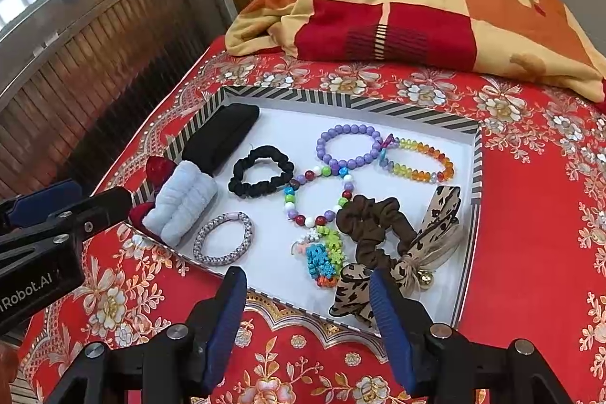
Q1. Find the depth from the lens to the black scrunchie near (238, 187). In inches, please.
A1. 11.6 in

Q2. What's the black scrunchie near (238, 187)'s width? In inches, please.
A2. 2.6 in

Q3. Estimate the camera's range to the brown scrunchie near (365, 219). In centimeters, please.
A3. 24.6 cm

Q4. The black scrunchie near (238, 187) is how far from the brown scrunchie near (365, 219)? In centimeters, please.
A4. 13.1 cm

